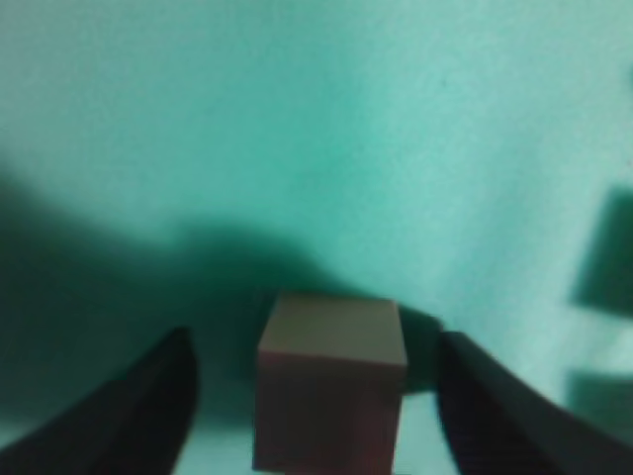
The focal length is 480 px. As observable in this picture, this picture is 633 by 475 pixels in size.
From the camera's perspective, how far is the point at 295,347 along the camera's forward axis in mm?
94

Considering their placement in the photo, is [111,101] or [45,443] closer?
[45,443]

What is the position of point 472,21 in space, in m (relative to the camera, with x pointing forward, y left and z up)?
(0.108, -0.034, 0.044)

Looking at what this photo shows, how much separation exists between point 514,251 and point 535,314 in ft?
0.056

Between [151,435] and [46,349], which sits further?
[46,349]

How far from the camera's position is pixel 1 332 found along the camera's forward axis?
0.134 metres

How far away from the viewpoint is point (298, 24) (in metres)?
0.111

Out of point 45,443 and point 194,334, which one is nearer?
point 45,443

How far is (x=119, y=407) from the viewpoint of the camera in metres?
0.081

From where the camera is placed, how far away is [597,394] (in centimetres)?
12.5

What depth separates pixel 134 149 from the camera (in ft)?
0.389

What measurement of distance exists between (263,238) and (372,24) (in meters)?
0.056

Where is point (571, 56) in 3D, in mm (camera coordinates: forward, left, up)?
(108, -56, 36)

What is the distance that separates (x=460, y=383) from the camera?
102mm

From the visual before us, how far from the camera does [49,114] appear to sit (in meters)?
0.118

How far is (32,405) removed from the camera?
138 millimetres

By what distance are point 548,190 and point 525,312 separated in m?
0.031

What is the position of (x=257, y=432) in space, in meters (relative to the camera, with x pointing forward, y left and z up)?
(0.096, 0.012, -0.042)

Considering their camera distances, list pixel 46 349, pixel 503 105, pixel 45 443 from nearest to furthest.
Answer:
pixel 45 443, pixel 503 105, pixel 46 349

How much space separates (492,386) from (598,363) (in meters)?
0.051

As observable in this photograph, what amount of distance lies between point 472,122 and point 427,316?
4.9cm

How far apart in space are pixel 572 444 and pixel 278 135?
0.083 metres

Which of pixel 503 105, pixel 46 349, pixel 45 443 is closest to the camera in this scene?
pixel 45 443
